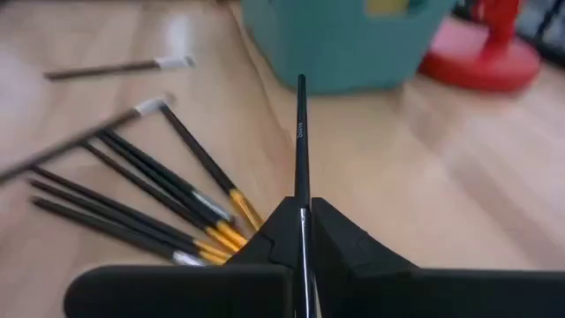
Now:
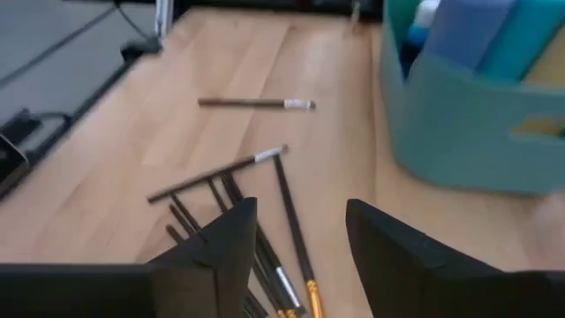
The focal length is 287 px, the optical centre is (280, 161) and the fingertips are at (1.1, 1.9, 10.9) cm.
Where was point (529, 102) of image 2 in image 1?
out of view
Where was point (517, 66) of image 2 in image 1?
out of view
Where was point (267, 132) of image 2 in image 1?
[144, 91]
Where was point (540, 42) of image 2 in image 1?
out of view
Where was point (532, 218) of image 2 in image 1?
[402, 109]
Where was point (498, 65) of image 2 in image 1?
out of view
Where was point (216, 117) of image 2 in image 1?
[75, 87]
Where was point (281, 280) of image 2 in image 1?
[199, 200]
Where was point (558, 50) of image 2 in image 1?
out of view
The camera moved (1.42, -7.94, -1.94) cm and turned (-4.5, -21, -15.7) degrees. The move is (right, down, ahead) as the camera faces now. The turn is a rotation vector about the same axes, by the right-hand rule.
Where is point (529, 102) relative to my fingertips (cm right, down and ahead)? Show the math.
Match in image 1: out of view, so can't triangulate
Estimated depth ≈ 16.8 cm
Right of the camera ≈ 14.8 cm
Down from the camera ≈ -3.5 cm
Offset = (right, down, depth) - fingertips = (14.8, -3.5, 16.8) - (1.1, 1.9, 10.9) = (13.7, -5.4, 5.9) cm
Is that point where the fingertips would close? no
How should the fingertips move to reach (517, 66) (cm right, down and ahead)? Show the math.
Match in image 1: out of view, so can't triangulate
Estimated depth ≈ 23.4 cm
Right of the camera ≈ 19.6 cm
Down from the camera ≈ -7.8 cm
Offset = (right, down, depth) - fingertips = (19.6, -7.8, 23.4) - (1.1, 1.9, 10.9) = (18.5, -9.7, 12.5) cm
Is that point where the fingertips would close? no
